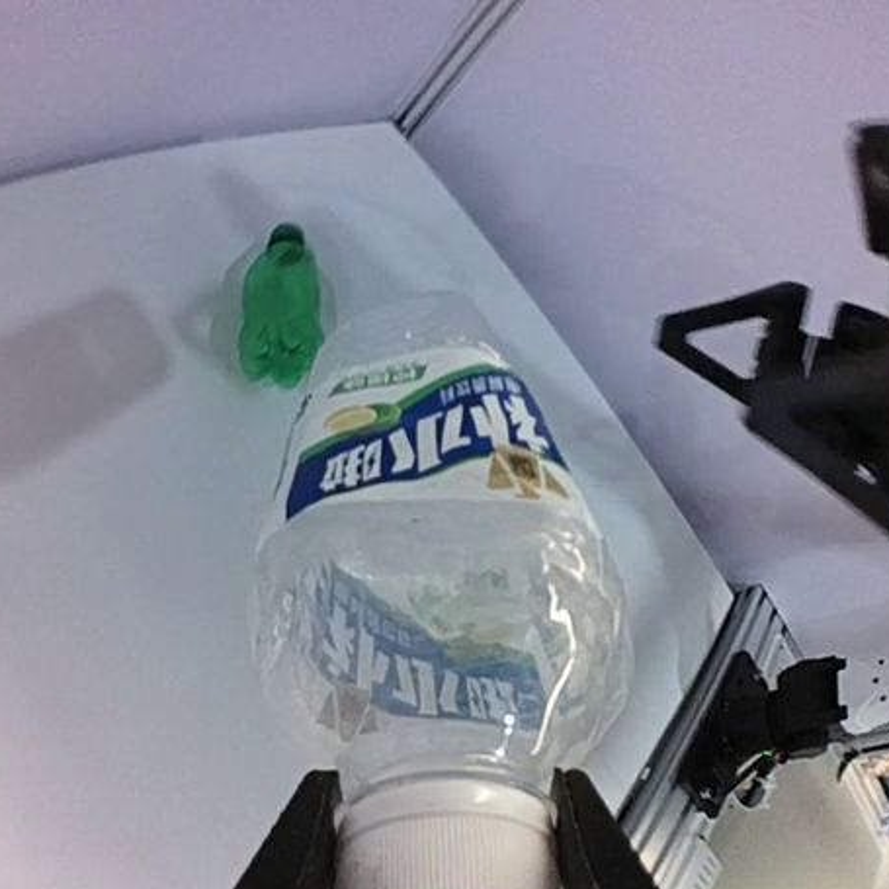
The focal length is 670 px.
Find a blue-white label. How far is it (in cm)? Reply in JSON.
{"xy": [372, 649], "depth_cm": 9.6}
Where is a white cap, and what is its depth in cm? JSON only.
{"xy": [436, 850], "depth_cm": 6.8}
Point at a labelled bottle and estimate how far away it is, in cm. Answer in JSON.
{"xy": [440, 645], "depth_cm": 9.5}
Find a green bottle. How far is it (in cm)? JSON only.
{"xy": [280, 333], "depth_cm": 43.3}
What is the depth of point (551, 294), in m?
0.77
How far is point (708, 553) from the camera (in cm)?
78.3
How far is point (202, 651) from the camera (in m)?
0.37
